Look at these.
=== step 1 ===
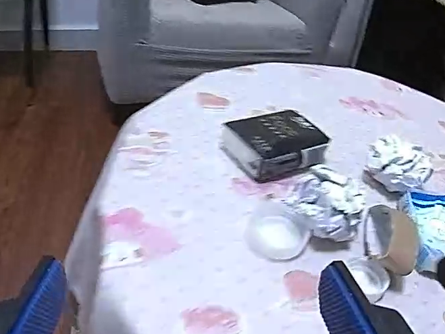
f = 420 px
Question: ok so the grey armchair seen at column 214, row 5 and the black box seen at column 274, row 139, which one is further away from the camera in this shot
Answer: the grey armchair

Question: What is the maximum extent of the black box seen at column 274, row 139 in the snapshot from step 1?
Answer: 8.0 cm

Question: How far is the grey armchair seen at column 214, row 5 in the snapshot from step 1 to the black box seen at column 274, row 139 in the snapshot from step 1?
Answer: 99.0 cm

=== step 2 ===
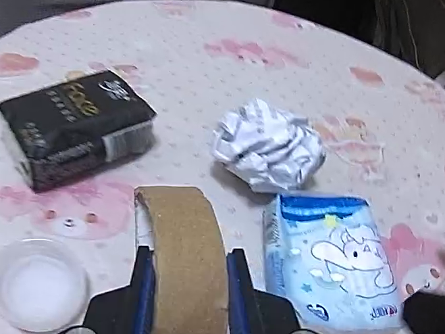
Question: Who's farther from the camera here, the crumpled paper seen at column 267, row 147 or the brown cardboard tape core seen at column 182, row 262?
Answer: the crumpled paper

